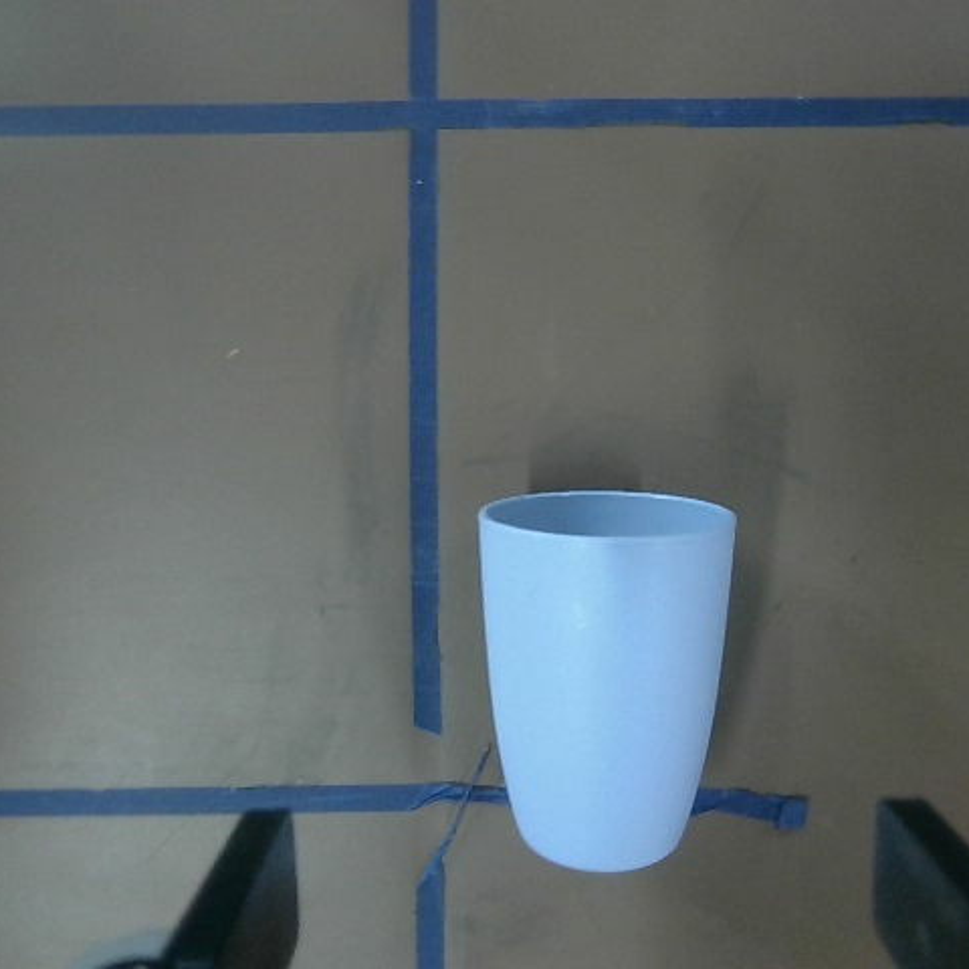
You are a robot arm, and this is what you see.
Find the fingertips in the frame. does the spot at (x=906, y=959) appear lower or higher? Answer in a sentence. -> In the frame, the spot at (x=906, y=959) appears lower than the fingertips.
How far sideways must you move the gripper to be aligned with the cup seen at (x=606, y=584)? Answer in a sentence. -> To line the gripper up with the cup, it needs to move 1.4cm right.
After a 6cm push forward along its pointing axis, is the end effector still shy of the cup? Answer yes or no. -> yes
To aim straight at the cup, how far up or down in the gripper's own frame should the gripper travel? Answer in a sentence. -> Aligning the fingers with the cup, as seen in the wrist camera, takes a vertical move of 2.1cm up.
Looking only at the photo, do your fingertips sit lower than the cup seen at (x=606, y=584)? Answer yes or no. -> Yes.
